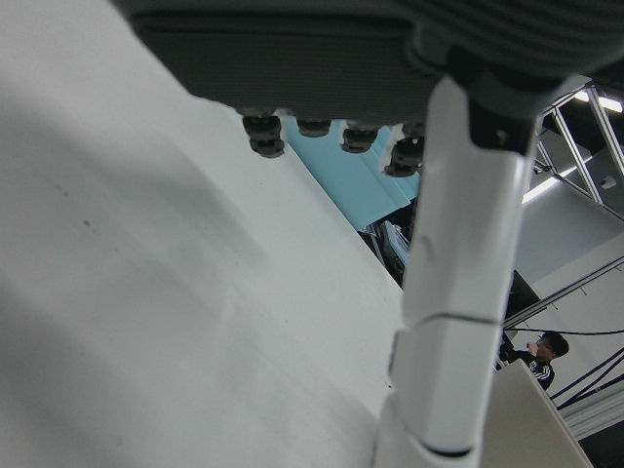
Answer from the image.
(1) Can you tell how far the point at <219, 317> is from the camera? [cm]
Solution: 22.0
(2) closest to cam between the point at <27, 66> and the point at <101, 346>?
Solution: point at <101, 346>
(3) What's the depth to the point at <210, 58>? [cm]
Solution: 8.2
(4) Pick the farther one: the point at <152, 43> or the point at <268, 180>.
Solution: point at <268, 180>
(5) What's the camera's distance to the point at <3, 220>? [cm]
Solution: 14.5
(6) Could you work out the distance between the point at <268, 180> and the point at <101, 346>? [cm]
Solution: 28.9
